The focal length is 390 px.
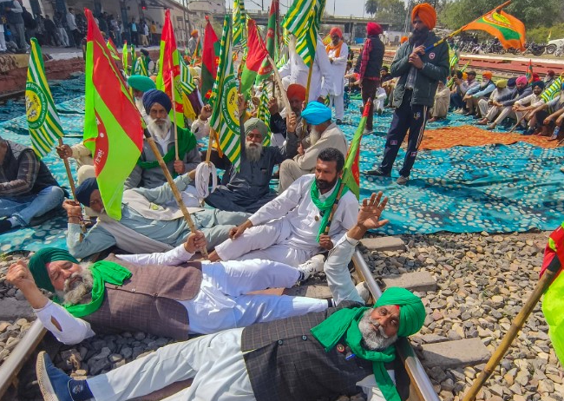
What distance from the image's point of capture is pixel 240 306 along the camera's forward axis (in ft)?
9.91

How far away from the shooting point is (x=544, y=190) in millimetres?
5872

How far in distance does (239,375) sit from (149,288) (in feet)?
3.35

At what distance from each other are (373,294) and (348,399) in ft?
3.11

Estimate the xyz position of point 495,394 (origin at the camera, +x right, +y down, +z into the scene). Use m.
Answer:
(1.44, 1.31, 2.47)

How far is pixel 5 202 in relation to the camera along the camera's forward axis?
4.89 meters

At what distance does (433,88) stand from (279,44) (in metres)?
3.68

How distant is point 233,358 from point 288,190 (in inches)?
77.8

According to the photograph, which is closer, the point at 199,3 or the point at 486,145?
the point at 486,145

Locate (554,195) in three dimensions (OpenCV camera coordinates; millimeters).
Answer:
(4156, -73, 5684)

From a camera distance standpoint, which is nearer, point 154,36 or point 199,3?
point 154,36

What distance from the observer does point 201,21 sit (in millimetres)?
39882

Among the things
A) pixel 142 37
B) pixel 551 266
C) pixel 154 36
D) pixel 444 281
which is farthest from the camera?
pixel 154 36

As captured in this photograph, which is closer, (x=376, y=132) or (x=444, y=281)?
(x=444, y=281)

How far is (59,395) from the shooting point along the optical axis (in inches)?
94.4

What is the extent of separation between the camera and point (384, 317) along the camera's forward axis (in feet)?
7.54

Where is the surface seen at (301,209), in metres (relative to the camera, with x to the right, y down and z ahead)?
(0.21, 0.10, 4.00)

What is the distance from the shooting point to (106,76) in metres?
2.92

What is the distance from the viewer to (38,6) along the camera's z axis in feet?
76.4

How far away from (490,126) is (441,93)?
1717mm

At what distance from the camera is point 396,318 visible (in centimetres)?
228

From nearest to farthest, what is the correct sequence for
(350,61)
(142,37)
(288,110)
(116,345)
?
(116,345)
(288,110)
(350,61)
(142,37)

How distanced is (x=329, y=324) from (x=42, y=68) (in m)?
4.23
